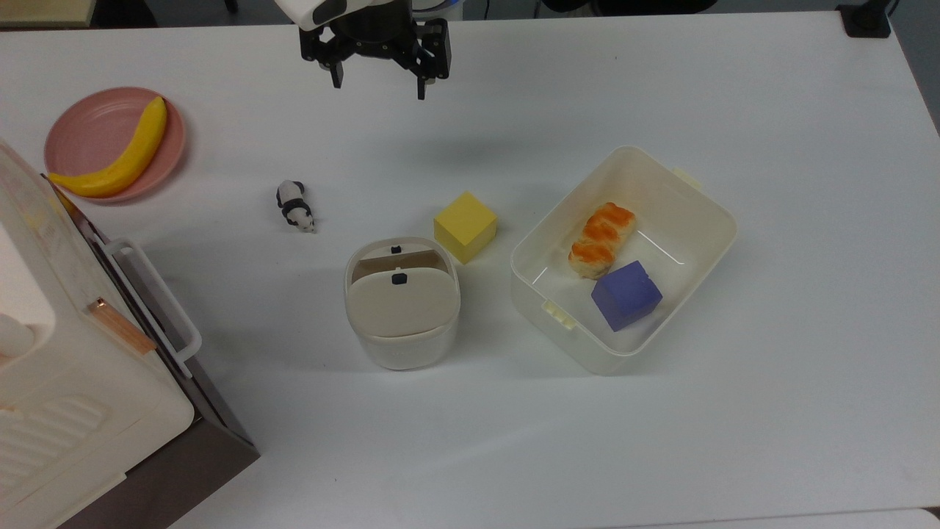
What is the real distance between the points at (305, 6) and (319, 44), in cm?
16.4
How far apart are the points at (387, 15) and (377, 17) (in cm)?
0.9
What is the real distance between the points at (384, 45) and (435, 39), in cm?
5.1
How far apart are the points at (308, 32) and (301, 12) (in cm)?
12.6
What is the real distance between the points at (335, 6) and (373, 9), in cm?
4.3
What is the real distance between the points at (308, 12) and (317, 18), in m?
0.013
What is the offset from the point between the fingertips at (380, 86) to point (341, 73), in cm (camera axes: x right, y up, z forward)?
-4.1, 1.3, -0.6
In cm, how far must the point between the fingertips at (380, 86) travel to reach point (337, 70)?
5.1
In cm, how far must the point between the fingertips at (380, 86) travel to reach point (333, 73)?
5.4
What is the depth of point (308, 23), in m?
0.531
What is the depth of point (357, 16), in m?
0.576
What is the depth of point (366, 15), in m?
0.573
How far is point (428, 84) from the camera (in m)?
0.702
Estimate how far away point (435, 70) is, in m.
0.671
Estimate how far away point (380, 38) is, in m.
0.602
